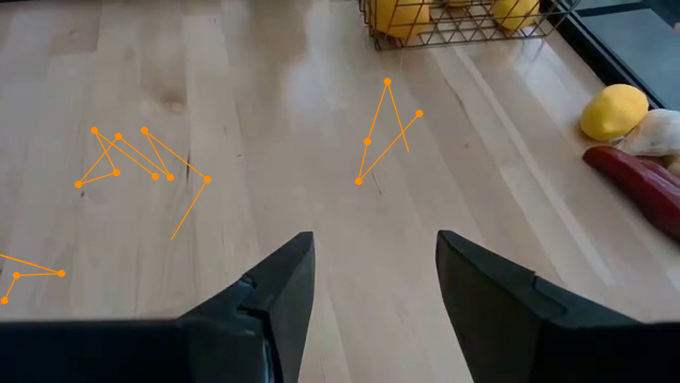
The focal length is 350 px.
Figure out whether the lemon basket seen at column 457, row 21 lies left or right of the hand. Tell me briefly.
Pretty sure it's right.
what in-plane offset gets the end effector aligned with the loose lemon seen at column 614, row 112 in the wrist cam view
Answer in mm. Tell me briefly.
256 mm right and 11 mm up should do it.
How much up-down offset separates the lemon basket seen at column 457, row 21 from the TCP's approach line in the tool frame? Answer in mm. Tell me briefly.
Around 105 mm up, I think.
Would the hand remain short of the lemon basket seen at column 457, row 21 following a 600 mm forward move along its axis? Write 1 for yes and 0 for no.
0
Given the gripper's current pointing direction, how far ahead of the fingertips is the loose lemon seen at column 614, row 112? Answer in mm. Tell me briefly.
240 mm along the approach axis.
